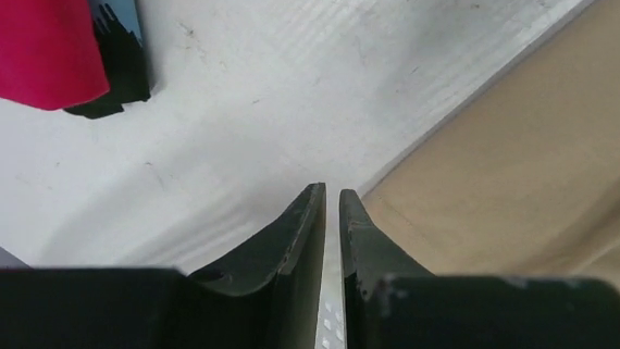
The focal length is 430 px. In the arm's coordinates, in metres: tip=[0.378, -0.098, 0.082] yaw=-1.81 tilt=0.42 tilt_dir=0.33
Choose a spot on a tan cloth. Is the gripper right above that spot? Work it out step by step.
Tan cloth: pixel (563, 174)
Going straight down, the gripper lands at: (371, 111)
Gap right in the image ≈ 0.093 m
Gap up in the image ≈ -0.023 m
Image right, in the arm's axes = (cos(yaw), sin(yaw)) = (cos(-1.81), sin(-1.81)) = (-0.237, -0.972)
Image up, in the arm's axes = (-sin(yaw), cos(yaw)) = (0.972, -0.237)
Move = gap right × image right + gap up × image up = 0.093 × (-0.237, -0.972) + (-0.023) × (0.972, -0.237) = (-0.044, -0.085) m
New position = tip + move = (0.378, -0.098) + (-0.044, -0.085) = (0.334, -0.183) m
Distance to move = √((-0.044)² + (-0.085)²) = 0.096 m
Lined up (within 0.02 m)? 0.096 ≥ 0.02, so no
